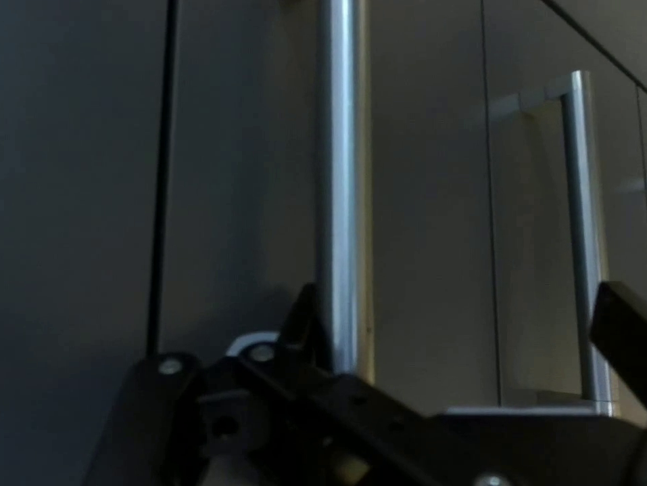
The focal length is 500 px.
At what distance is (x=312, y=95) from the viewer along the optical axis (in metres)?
0.172

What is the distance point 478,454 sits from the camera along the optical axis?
0.239 feet

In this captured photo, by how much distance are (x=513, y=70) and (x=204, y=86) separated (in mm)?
191

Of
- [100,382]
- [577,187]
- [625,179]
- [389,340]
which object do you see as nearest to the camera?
[100,382]

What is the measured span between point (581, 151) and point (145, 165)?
0.209 metres

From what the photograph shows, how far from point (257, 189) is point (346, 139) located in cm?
3.6

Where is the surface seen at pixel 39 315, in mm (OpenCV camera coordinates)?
(-62, 16, 115)

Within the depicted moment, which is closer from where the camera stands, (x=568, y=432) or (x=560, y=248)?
(x=568, y=432)

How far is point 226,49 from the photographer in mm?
153

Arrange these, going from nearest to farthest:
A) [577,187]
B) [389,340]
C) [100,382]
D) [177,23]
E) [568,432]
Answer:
[568,432]
[100,382]
[177,23]
[389,340]
[577,187]

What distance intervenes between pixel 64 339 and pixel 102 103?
0.058 metres

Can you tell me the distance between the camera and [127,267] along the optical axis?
0.128 m

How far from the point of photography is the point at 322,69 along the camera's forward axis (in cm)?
13.8

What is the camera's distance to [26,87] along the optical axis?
11.8 centimetres

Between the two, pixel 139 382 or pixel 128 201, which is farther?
pixel 128 201

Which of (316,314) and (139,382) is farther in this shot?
(316,314)

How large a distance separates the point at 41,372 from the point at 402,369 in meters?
0.120

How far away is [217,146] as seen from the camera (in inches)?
5.79

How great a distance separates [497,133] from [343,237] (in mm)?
157

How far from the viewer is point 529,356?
24.7 cm

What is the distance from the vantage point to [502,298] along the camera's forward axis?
23.7 cm

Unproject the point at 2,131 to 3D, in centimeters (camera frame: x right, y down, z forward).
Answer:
(-7.0, -2.4, 11.5)

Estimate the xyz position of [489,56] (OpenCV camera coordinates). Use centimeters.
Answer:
(8.6, -9.7, 25.1)
